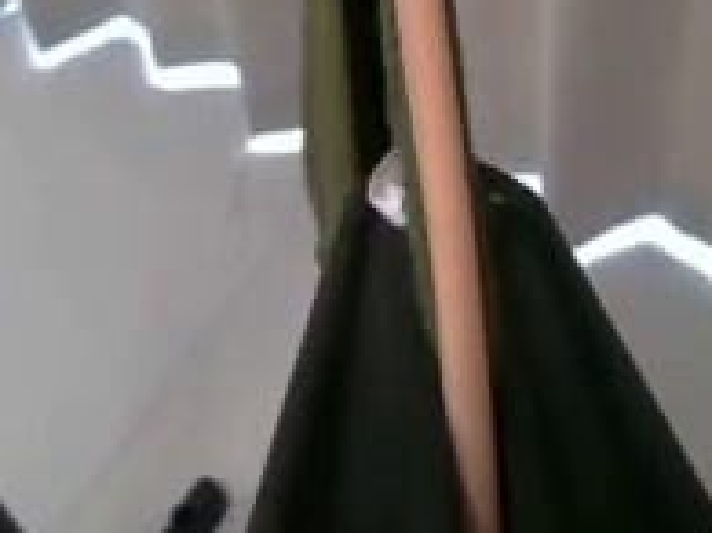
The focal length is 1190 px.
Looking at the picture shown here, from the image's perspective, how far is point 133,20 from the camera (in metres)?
1.593

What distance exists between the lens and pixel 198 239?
1446 mm

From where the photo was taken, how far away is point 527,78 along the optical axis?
128.0 cm

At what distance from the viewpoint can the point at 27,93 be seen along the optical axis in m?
1.606

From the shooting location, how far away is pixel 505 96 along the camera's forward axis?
4.313ft

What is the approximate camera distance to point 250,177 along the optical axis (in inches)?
58.73

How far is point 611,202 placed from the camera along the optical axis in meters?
1.339

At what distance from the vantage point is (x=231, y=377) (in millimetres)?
1335

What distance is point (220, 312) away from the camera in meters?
1.385
